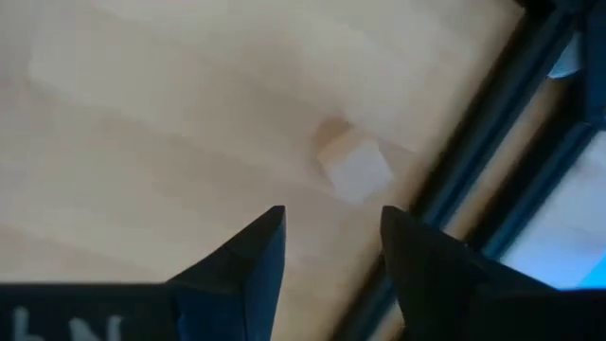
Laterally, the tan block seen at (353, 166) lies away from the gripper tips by 1.6 cm right.
